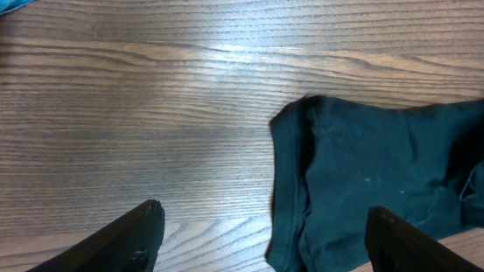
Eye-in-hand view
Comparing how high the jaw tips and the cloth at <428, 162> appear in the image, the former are lower.
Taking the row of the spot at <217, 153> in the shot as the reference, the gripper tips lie below it.
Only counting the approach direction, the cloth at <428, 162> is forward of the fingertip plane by 17.9 cm.
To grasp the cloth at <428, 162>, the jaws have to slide right.
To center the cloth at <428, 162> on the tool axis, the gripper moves 17.3 cm right and 10.6 cm down.
